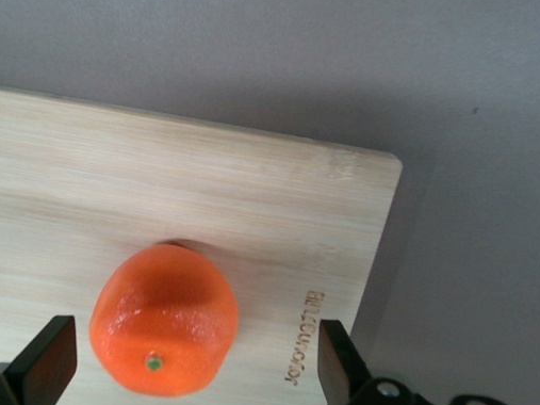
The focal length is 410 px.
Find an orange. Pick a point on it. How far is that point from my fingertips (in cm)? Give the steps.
Where the fingertips would meet: pixel (197, 341), depth ≈ 16.4 cm
Orange: pixel (164, 319), depth ≈ 19.0 cm
Forward = object depth - fingertip depth = 19.0 - 16.4 = 2.6 cm
Right of the fingertips ≈ -1.7 cm
Down from the fingertips ≈ -0.1 cm
Distance = sqrt(forward^2 + right^2 + down^2) = sqrt(2.6^2 + (-1.7)^2 + (-0.1)^2) = 3.1 cm
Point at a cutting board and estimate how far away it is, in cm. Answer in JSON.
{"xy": [46, 189], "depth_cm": 22.7}
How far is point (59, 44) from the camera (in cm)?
21.6
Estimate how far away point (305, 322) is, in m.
0.247
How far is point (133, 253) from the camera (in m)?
0.237
